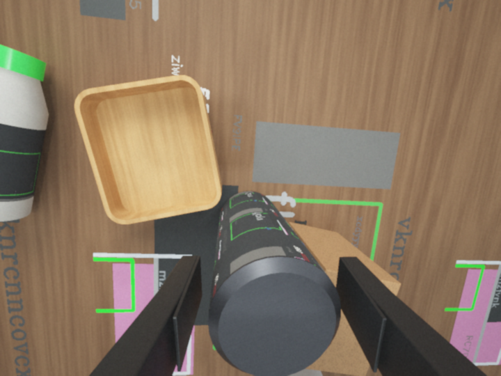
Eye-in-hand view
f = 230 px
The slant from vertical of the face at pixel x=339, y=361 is 90 deg.
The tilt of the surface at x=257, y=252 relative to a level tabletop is 90 deg.
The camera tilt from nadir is 12 deg.
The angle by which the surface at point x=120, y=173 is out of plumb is 90 deg.
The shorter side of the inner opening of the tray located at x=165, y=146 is 8.4 centimetres.
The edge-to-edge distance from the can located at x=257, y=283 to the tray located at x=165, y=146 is 0.8 centimetres.
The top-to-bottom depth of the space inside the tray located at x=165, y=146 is 2.2 centimetres.
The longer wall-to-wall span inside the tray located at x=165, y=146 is 9.5 centimetres.
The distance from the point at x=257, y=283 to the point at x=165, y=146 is 15.2 centimetres.
